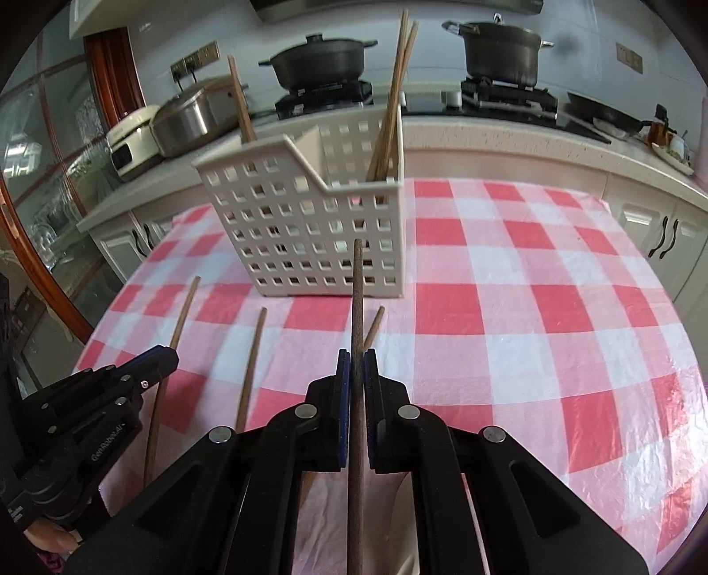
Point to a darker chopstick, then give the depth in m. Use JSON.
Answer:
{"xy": [357, 301], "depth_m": 0.156}

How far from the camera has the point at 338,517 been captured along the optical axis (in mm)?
120

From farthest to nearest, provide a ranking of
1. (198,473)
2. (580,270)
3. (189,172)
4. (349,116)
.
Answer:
(189,172) → (580,270) → (349,116) → (198,473)

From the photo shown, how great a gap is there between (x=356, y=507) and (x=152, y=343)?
0.28 metres

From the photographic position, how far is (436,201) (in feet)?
1.15

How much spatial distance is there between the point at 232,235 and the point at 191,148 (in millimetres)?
667

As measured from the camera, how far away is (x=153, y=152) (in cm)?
67.1

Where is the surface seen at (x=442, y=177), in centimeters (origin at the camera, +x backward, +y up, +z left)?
(-40.1, 18.7, -14.1)

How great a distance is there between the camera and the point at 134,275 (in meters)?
0.37

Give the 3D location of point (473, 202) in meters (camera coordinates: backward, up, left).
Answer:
(-0.339, 0.124, -0.163)

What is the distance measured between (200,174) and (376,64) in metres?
0.87

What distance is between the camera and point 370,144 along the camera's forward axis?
8.26 inches

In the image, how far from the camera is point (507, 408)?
0.15 metres

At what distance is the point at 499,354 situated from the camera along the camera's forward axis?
0.18 m

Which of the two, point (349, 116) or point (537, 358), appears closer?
point (537, 358)

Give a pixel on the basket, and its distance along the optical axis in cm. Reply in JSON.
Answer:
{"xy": [310, 230], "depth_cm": 19.6}

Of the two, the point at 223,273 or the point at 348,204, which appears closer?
the point at 348,204

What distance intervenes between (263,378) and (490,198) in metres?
0.36

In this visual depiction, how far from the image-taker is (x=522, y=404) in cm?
15.1
